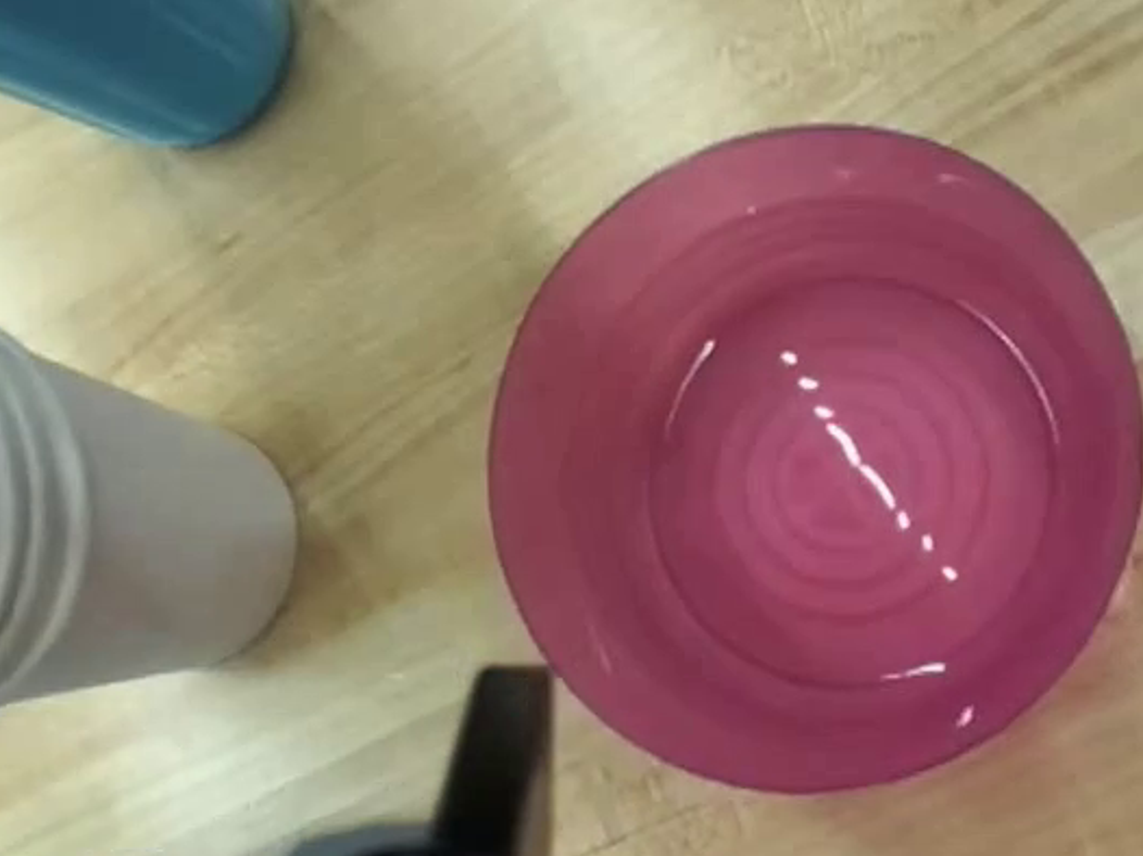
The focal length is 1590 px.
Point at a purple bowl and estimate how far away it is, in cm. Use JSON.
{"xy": [822, 459], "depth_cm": 32.2}
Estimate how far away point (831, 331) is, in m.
0.323
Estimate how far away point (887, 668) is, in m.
0.314
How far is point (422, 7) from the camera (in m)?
0.363
